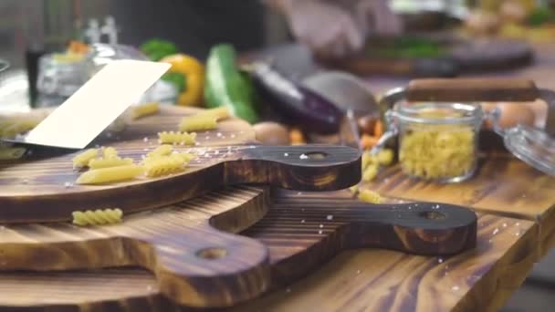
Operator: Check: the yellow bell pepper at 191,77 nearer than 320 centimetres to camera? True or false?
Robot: True.
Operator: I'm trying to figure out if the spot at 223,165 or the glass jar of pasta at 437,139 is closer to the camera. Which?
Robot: The spot at 223,165.
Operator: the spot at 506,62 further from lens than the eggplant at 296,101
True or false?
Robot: True.
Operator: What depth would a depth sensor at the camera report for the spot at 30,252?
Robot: 109 centimetres.
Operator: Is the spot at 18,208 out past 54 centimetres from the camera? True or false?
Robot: True.
